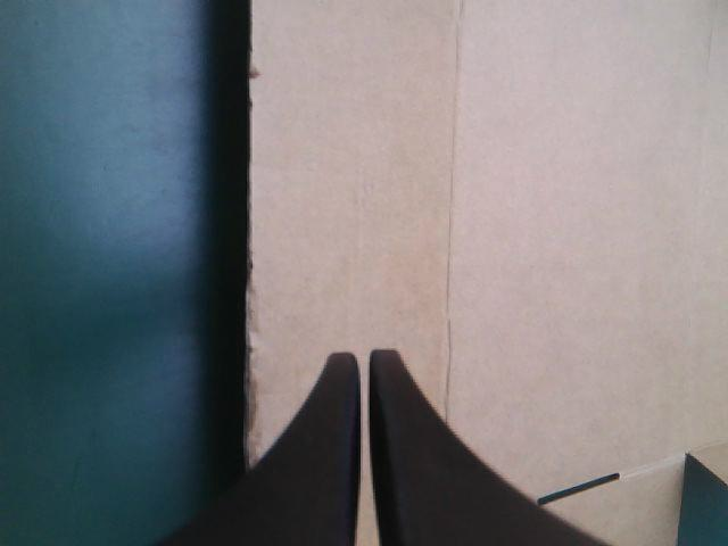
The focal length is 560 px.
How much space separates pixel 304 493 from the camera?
69mm

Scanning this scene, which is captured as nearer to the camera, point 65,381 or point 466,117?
point 65,381

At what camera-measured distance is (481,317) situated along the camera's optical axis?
251 millimetres

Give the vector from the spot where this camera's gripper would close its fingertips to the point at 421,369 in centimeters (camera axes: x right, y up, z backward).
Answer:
(2.4, -2.1, -11.7)

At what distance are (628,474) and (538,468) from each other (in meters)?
0.071

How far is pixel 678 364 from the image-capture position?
323 millimetres

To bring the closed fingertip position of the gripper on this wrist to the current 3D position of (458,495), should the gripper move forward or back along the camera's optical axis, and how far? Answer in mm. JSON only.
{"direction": "back", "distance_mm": 52}

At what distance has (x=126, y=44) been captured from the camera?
0.575 ft

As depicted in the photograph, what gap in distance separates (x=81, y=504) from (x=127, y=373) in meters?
0.042

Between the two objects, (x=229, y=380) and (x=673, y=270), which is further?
(x=673, y=270)

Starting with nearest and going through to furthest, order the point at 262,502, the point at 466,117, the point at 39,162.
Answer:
the point at 262,502 < the point at 39,162 < the point at 466,117

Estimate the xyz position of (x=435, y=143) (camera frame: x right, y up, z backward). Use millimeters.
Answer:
(31, 41, -232)

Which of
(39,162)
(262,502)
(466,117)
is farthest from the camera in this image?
(466,117)

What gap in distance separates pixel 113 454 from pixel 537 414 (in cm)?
18.8

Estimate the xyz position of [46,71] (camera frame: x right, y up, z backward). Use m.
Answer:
(-0.091, 0.051, -0.166)

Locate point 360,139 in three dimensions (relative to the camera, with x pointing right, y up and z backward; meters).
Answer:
(0.000, 0.040, -0.215)

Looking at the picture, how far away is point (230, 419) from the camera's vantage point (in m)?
0.199

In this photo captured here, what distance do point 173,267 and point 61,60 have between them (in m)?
0.070

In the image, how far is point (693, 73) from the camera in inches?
12.13

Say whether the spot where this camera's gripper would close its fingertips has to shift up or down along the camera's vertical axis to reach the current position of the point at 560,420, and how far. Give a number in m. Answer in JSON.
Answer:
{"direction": "down", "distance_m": 0.055}

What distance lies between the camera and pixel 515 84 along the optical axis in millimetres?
250

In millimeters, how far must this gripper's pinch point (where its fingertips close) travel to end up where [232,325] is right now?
90

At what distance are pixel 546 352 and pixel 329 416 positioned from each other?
0.680 ft

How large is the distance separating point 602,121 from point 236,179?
7.30 inches

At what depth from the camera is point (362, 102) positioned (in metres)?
0.215

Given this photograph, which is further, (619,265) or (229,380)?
(619,265)

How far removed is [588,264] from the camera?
0.281m
